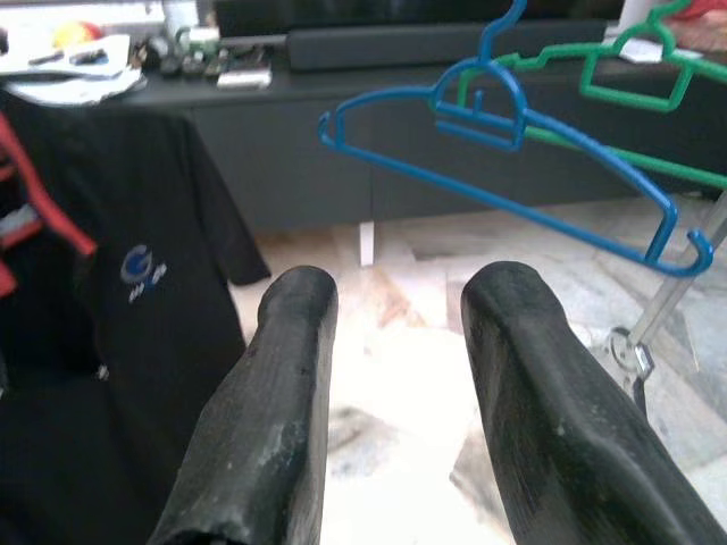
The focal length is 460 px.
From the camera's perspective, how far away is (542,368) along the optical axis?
0.068m

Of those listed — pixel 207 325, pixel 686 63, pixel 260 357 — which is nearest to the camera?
pixel 260 357

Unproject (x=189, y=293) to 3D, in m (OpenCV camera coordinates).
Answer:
(-0.194, 0.021, 0.503)

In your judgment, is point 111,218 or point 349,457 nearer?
point 111,218

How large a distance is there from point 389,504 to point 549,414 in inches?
33.29

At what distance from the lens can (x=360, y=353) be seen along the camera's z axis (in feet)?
3.492

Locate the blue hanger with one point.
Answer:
(511,148)

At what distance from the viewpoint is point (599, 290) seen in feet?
4.188

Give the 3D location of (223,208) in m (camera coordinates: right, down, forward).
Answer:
(-0.156, -0.073, 0.502)

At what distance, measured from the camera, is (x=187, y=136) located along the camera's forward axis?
1.455 feet

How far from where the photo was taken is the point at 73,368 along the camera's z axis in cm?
40.9

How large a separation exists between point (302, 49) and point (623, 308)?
1.034 meters

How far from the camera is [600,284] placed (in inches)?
50.97

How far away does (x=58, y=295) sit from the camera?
37.7cm

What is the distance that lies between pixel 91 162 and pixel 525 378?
402mm

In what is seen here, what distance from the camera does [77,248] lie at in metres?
0.363

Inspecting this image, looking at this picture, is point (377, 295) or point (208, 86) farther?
point (377, 295)

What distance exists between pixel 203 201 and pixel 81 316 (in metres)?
0.163
